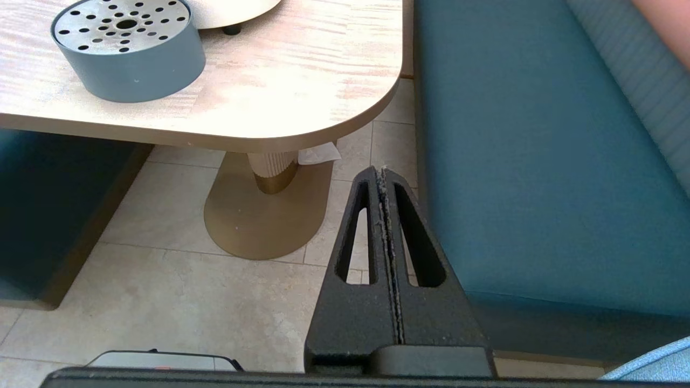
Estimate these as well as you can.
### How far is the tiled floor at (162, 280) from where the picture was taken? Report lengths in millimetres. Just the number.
928

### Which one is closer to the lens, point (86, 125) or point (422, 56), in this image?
point (86, 125)

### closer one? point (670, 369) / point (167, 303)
point (670, 369)

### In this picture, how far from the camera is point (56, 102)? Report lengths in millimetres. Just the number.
336

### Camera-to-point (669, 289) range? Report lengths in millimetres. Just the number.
537

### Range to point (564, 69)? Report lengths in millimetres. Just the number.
849

